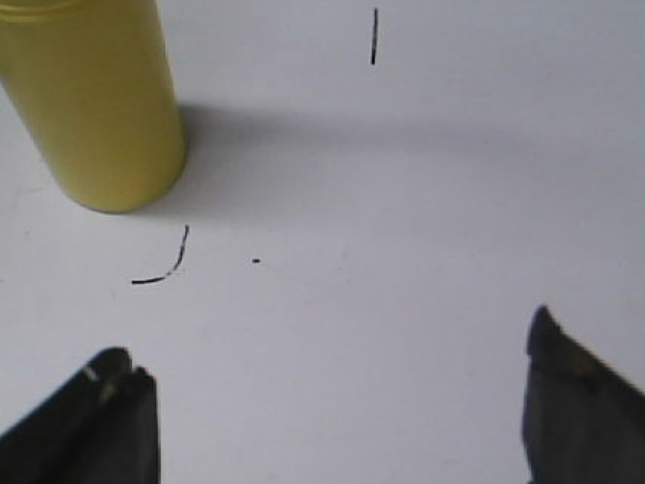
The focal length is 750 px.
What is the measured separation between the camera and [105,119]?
0.924 ft

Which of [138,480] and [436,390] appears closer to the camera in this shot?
[138,480]

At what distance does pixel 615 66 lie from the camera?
0.409m

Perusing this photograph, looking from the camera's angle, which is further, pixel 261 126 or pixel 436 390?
pixel 261 126

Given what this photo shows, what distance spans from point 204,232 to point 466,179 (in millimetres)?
133

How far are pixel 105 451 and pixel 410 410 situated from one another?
0.804 feet

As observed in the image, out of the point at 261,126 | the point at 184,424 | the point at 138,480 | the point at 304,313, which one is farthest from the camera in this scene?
the point at 261,126

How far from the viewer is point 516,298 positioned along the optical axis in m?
0.351

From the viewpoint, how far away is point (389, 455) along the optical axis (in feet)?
1.050

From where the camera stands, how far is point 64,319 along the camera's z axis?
334 millimetres

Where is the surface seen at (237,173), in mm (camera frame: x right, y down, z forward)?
(-42, -34, 368)

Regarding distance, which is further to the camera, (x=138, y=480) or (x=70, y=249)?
(x=70, y=249)

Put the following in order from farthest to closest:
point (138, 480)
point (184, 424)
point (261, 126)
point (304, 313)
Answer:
point (261, 126), point (304, 313), point (184, 424), point (138, 480)

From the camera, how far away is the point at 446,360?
0.337 meters

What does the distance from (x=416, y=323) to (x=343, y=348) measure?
0.035 metres

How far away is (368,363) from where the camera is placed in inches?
13.19

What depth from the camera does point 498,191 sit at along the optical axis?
1.224 feet

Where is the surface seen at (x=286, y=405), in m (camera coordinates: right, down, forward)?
(-0.016, 0.070, 0.325)

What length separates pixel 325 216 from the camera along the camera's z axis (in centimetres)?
36.2

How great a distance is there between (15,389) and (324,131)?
0.185 meters

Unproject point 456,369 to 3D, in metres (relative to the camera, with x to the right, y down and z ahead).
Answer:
(0.059, 0.056, 0.336)

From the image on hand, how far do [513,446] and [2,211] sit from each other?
0.253 m

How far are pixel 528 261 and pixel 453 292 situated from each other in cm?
4.1
